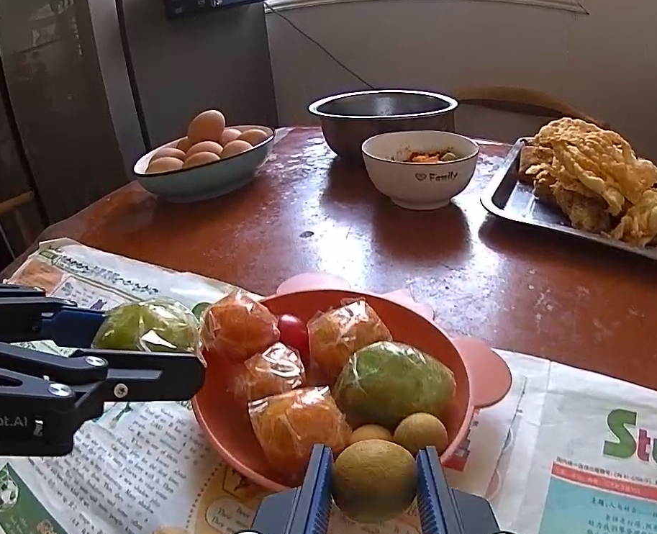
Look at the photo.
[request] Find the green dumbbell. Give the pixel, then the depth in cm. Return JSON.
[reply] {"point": null, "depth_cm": null}
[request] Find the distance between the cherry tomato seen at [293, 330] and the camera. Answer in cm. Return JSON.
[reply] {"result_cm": 25.4}
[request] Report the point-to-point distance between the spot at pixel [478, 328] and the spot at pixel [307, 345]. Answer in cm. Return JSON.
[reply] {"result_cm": 11.3}
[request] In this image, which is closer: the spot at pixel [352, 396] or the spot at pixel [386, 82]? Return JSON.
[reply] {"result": "spot at pixel [352, 396]"}
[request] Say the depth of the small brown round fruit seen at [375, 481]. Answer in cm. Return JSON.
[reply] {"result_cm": 10.3}
